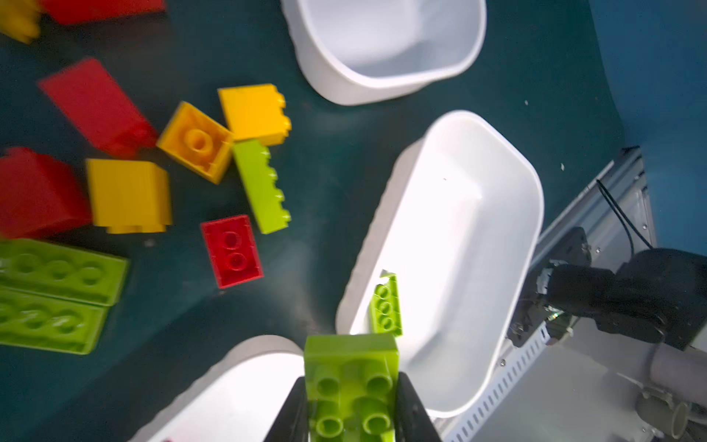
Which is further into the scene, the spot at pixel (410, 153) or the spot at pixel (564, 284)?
the spot at pixel (564, 284)
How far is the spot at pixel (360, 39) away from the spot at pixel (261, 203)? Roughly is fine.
18 centimeters
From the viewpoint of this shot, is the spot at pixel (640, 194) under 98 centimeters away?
yep
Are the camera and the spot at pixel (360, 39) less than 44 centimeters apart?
yep
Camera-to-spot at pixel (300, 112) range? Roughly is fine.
22 centimeters
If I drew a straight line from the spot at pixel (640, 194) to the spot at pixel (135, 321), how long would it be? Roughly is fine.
76 centimeters
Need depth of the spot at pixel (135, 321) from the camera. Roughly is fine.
19 centimeters
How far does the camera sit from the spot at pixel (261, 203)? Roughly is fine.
19 centimeters
